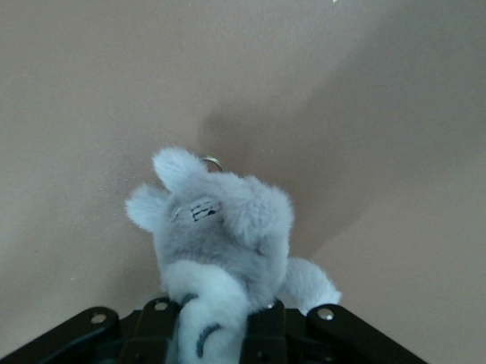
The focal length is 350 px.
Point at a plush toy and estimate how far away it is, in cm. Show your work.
Position in the image: (219, 225)
Edges: (161, 276), (291, 207)
Size in pixels = √((291 - 161)² + (276 - 207)²) = 147 px
Actual size ≈ 5.5 cm
Distance from the camera = focal length × actual size / size in pixels = 350 × 5.5 / 147 = 13.1 cm
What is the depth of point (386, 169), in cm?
20.1
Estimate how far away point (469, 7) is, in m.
0.182
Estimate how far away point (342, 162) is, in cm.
20.2
